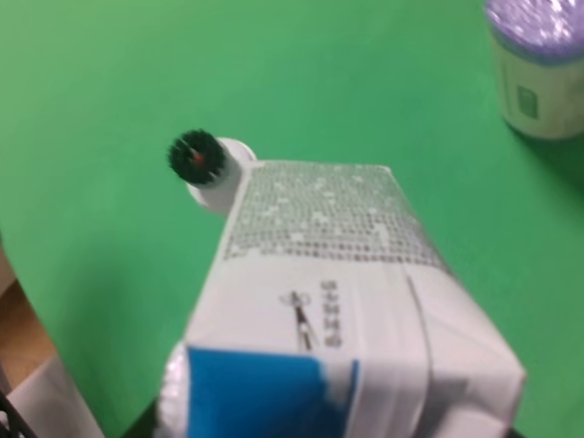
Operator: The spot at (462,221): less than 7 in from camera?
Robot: No.
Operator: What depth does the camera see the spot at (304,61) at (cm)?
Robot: About 43.5 cm.
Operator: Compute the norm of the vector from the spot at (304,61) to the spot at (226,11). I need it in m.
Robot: About 0.073 m.
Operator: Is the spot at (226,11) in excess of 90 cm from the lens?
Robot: No.
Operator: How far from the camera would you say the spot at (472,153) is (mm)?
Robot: About 393 mm.
